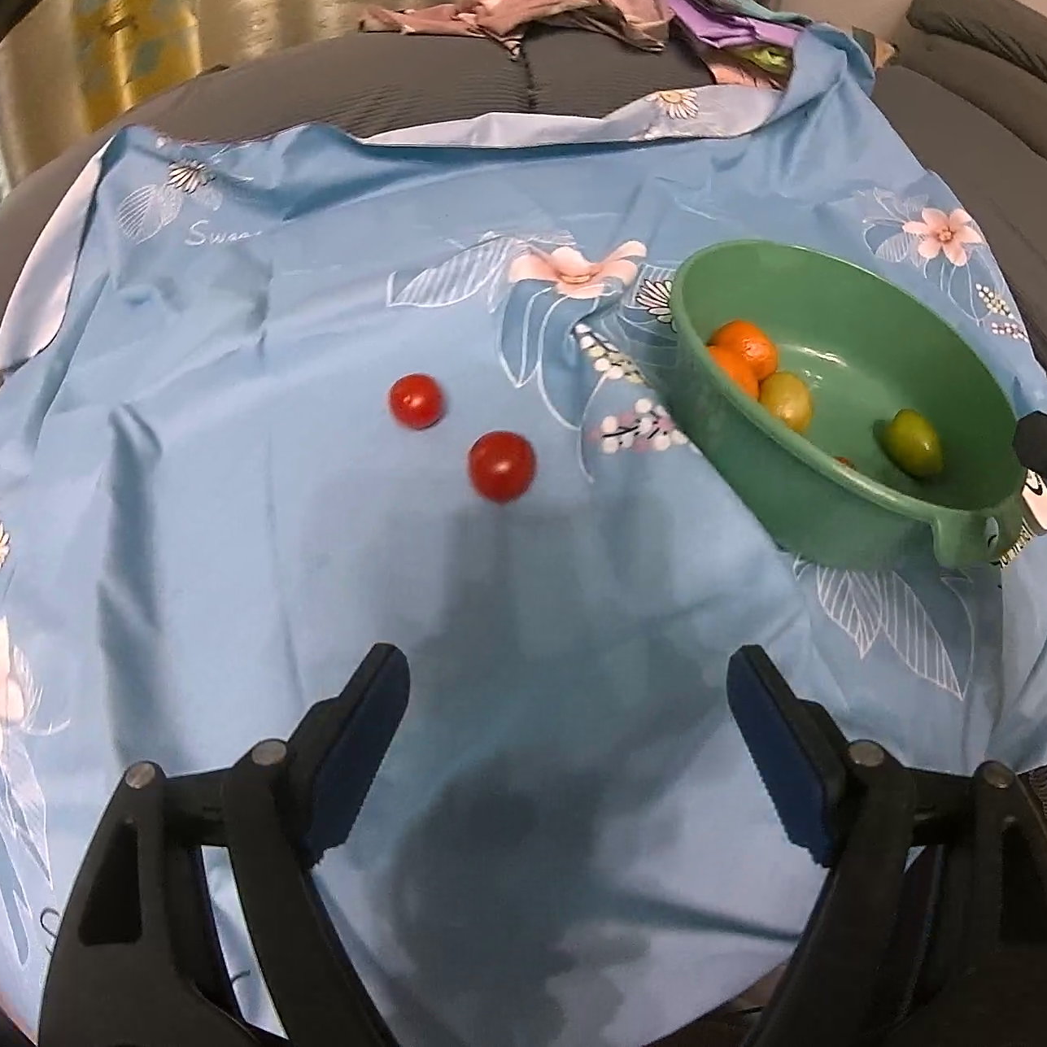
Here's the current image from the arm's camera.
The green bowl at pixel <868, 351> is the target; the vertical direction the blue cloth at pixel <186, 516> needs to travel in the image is up.
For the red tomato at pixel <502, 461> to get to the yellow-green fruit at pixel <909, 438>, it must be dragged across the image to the right.
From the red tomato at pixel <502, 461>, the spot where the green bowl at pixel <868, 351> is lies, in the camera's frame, 0.227 meters right, 0.089 meters up and 0.068 meters forward.
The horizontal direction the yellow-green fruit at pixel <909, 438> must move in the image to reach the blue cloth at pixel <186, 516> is left.
